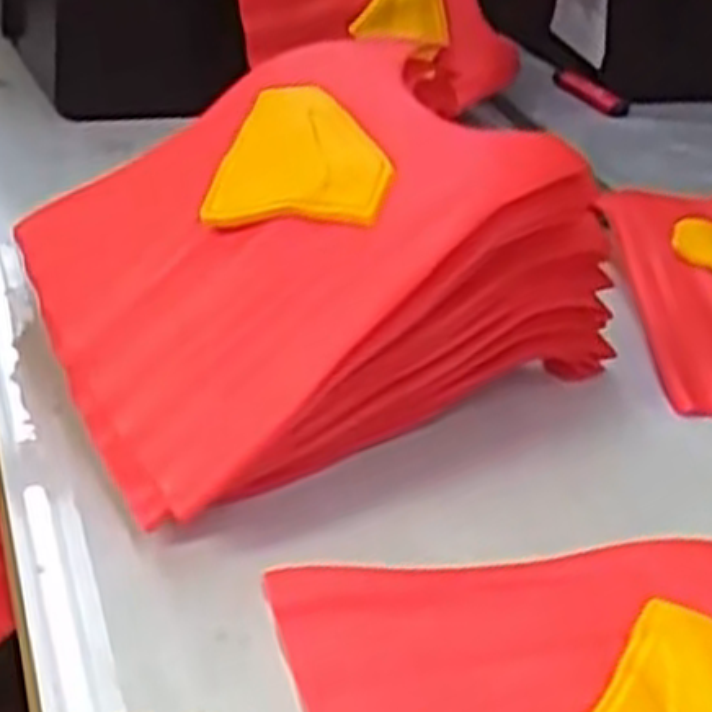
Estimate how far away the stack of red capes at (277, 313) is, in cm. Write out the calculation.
Edges: (54, 351), (586, 163)
Actual size ≈ 24.3 cm
Apparent size = √((586 - 54)² + (351 - 163)²) = 564 px
Focal length ≈ 1260 px
Depth = focal length × actual size / apparent size = 1260 × 24.3 / 564 = 54.3 cm
